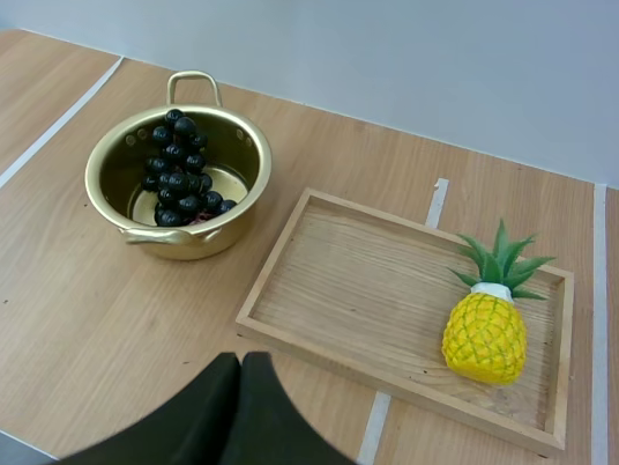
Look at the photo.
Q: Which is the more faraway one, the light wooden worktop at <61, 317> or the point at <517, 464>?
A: the light wooden worktop at <61, 317>
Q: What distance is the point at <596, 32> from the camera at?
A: 15.7 inches
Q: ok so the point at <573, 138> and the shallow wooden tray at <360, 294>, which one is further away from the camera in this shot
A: the point at <573, 138>
